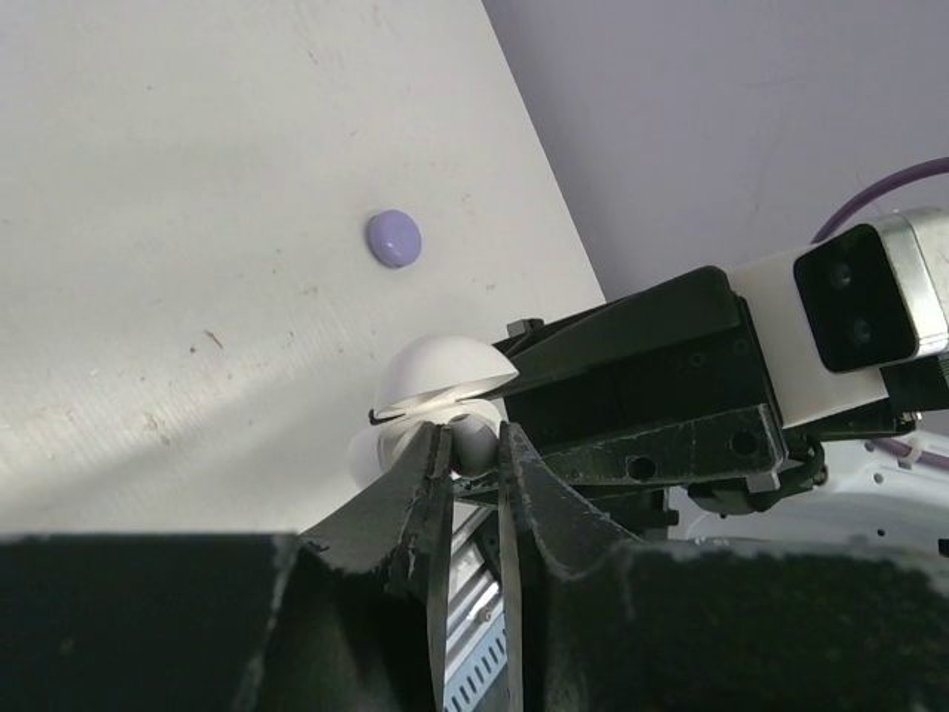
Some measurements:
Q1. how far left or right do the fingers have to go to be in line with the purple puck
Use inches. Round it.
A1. Left: 3 in

